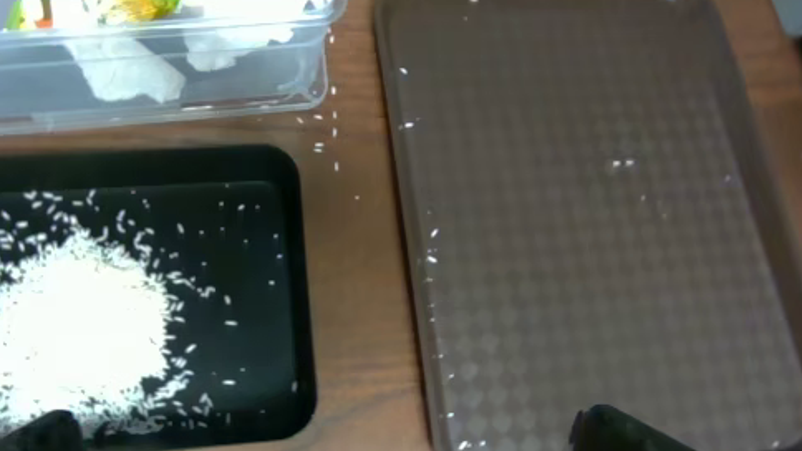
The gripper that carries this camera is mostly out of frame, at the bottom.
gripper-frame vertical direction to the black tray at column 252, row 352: Down
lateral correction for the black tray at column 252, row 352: Left
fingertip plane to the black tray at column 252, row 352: 22 centimeters
